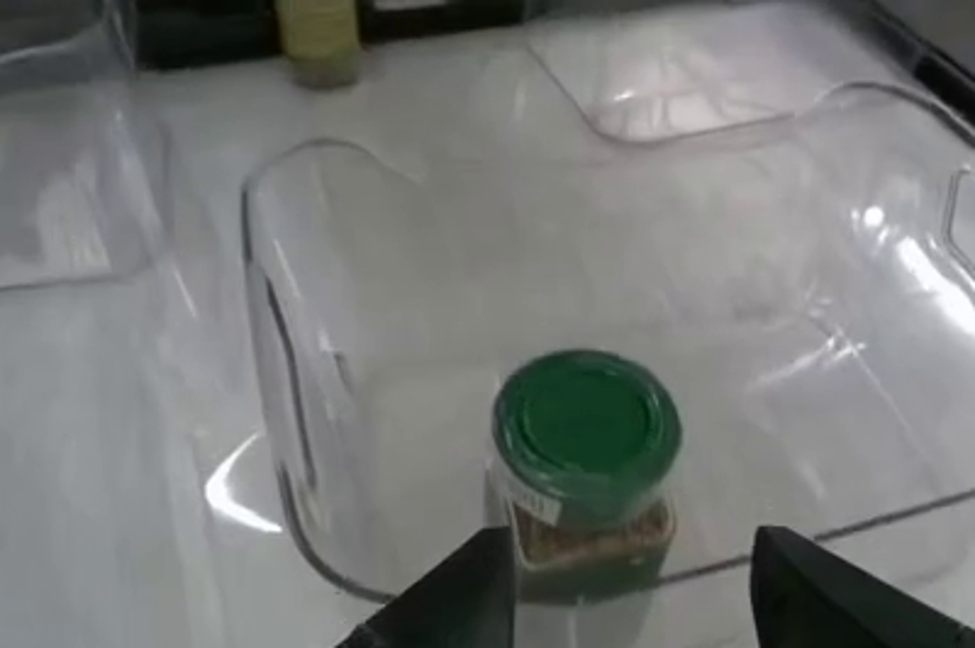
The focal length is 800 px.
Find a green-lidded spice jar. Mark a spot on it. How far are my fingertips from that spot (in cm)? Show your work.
Where the fingertips would meet: at (653, 571), depth ≈ 10.9 cm
Green-lidded spice jar: at (588, 429), depth ≈ 18.3 cm
Ahead = object depth − fingertip depth = 18.3 − 10.9 = 7.4 cm
Right of the fingertips ≈ -0.8 cm
Down from the fingertips ≈ -2.0 cm
Straight-line distance = √(ahead² + right² + down²) = √(7.4² + (-0.8)² + (-2.0)²) = 7.7 cm
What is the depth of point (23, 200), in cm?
37.8
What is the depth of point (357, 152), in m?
0.424
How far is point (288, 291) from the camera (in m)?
0.357
